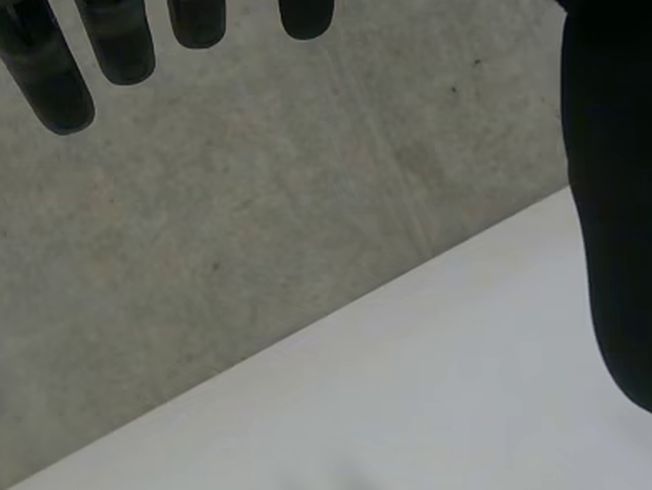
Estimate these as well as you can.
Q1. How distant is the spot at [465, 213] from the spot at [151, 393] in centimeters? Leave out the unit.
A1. 38.5

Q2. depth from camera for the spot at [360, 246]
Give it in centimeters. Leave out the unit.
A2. 69.8

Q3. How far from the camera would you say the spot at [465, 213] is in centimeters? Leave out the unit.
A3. 72.4

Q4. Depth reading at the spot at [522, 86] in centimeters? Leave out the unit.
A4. 72.7

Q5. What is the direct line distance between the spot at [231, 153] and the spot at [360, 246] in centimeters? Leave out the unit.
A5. 16.4

